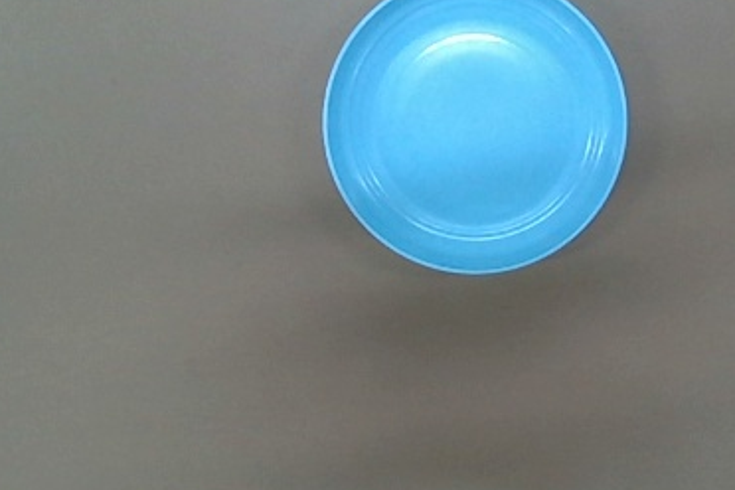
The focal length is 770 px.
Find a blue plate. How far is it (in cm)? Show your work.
Pixel: (477, 109)
Opposite edges: (325, 122), (625, 122)
Size in the image = 625 - 325 = 300 px
Physical size ≈ 19.5 cm
Depth = focal length * physical size / size in the image = 770 * 19.5 / 300 = 50.0 cm
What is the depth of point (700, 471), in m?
0.59
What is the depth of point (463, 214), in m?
0.53
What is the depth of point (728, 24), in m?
0.50
